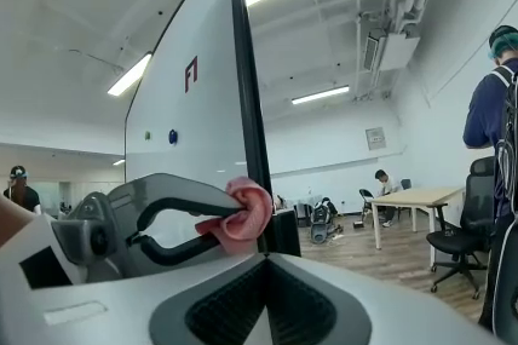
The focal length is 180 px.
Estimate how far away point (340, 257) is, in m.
2.407
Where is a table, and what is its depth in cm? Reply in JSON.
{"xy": [424, 199], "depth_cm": 171.3}
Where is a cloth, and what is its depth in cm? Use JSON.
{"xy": [245, 212], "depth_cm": 14.2}
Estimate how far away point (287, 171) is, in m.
5.443
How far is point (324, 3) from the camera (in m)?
2.028
